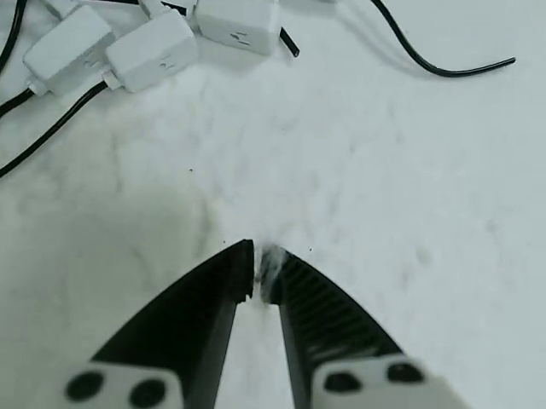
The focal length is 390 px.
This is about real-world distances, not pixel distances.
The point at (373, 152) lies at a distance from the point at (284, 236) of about 7.5 cm.
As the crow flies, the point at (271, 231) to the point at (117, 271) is 8.5 cm.
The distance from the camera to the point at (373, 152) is 23.3 cm.
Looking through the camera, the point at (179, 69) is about 24.8 cm away.
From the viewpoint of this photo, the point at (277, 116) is 23.9 cm away.
